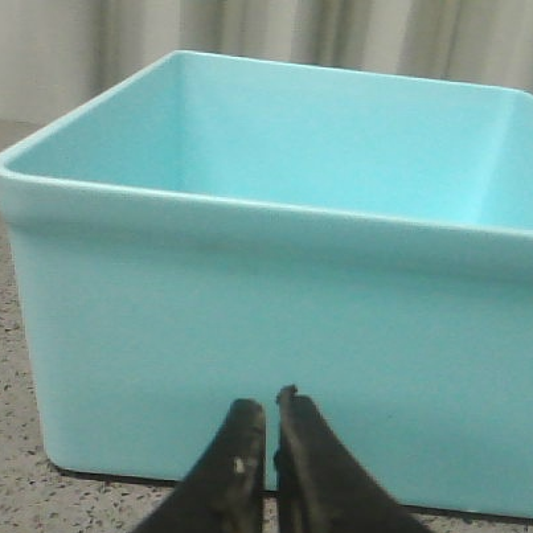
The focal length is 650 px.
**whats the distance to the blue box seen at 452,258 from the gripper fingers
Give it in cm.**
Around 8.3 centimetres to the blue box seen at 452,258.

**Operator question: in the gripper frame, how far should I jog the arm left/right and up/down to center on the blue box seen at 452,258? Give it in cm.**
The sideways and vertical offset from the gripper's axis to the blue box seen at 452,258 is 4.9 centimetres right and 2.0 centimetres up.

